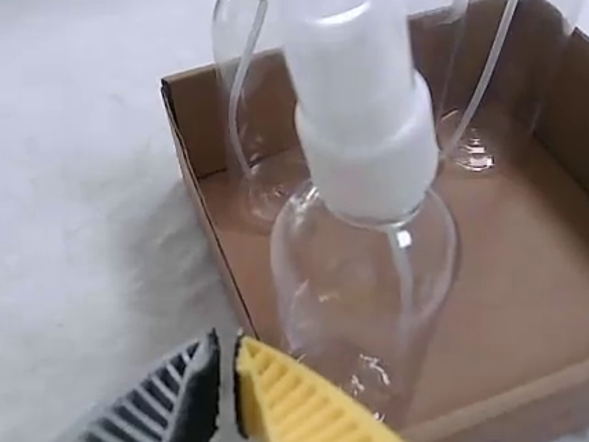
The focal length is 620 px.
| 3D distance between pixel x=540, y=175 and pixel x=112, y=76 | 0.204 metres |
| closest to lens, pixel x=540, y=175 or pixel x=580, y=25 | pixel x=540, y=175 |
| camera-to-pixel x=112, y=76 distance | 0.306 metres |
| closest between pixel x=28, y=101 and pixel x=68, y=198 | pixel x=68, y=198 |
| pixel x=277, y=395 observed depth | 0.111 metres |
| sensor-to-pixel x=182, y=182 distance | 0.261 metres |
